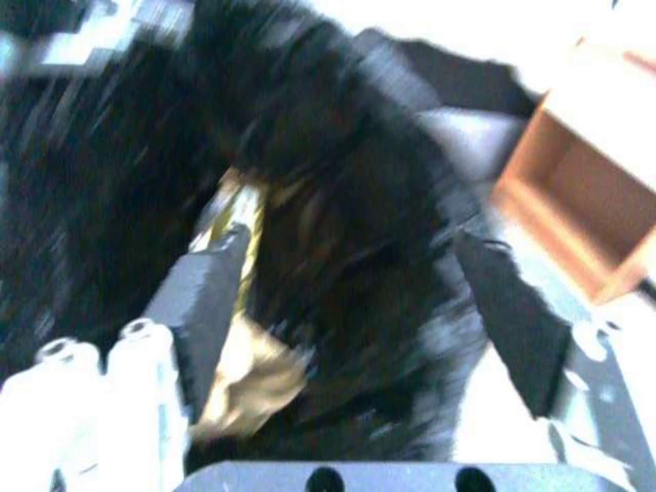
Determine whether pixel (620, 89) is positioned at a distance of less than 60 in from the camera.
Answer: yep
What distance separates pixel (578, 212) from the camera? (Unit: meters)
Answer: about 1.133 m
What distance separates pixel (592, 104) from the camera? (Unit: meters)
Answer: about 0.911 m
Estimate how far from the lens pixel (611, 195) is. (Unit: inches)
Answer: about 43.7 in
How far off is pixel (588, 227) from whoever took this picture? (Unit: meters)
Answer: about 1.078 m
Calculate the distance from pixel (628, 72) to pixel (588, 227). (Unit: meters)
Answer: about 0.378 m
